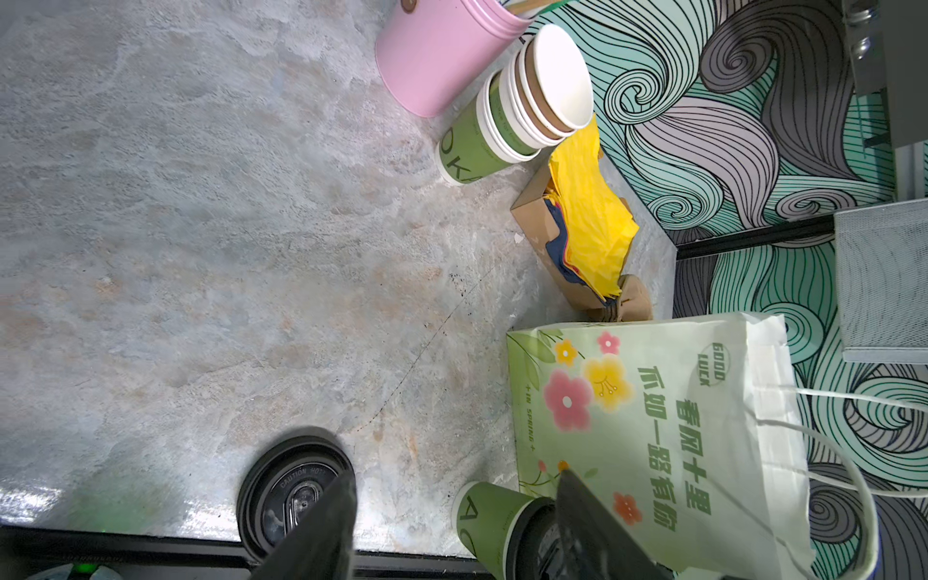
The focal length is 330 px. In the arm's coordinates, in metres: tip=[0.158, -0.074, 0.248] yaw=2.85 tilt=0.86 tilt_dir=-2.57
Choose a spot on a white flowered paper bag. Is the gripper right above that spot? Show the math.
White flowered paper bag: pixel (639, 401)
Spot straight below the gripper: (292, 391)
Error right in the picture ≈ 0.273 m
Error up in the picture ≈ -0.014 m
Picture right, in the arm's axes = (cos(yaw), sin(yaw)) = (cos(2.85), sin(2.85)) = (-0.958, 0.287)
Picture up, in the arm's axes = (-sin(yaw), cos(yaw)) = (-0.287, -0.958)
Move = error right · picture right + error up · picture up = 0.273 · (-0.958, 0.287) + (-0.014) · (-0.287, -0.958) = (-0.258, 0.092) m
Target = tip + move = (0.158, -0.074) + (-0.258, 0.092) = (-0.100, 0.018) m
Distance to move = √((-0.258)² + 0.092²) = 0.274 m
Lined up (within 0.02 m)? 0.274 ≥ 0.02, so no
